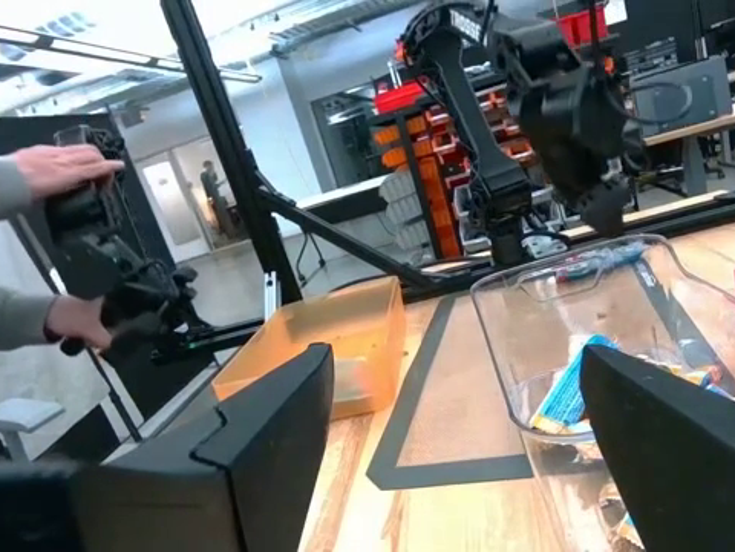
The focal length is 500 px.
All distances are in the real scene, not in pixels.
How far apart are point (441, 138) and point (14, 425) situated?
2.048 metres

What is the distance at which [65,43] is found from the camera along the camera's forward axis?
4403 millimetres

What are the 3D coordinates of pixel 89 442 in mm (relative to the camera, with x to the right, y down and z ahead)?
(-1344, 810, 2515)

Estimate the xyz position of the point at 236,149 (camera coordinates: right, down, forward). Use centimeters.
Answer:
(-19.4, -19.0, 76.4)

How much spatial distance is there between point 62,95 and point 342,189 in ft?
8.913

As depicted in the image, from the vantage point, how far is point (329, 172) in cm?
520.0

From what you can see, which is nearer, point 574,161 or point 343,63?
point 574,161

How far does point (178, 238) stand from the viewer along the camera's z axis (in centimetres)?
492.2

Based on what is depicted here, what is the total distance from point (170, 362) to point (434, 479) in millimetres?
661

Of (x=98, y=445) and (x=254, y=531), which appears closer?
(x=254, y=531)

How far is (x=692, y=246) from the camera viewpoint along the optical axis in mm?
621

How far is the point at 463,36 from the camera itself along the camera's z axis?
0.627m

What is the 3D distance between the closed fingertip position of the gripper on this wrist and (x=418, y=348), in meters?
0.518

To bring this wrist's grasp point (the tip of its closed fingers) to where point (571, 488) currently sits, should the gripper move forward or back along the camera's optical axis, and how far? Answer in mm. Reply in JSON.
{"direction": "forward", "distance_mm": 208}

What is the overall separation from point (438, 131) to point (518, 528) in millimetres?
2386

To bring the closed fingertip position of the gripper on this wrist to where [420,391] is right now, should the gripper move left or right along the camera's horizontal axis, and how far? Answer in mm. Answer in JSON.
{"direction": "right", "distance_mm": 35}

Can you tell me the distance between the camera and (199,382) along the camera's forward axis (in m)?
3.353

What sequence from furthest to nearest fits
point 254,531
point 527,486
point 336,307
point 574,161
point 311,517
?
1. point 336,307
2. point 574,161
3. point 311,517
4. point 527,486
5. point 254,531

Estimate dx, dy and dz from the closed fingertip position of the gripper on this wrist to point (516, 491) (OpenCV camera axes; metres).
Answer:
(0.083, 0.129, 0.223)

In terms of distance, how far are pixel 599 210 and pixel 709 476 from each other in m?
0.500

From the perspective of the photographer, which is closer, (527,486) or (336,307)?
(527,486)

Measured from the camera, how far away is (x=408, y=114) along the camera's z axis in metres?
2.685

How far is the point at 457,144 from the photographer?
2.417 metres

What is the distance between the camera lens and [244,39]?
16.427 feet

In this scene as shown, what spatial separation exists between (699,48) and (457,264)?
482.3 cm

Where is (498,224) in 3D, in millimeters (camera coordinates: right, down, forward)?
(195, -76, 720)

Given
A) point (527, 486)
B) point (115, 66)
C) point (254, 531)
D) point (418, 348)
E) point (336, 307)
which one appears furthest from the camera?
point (115, 66)
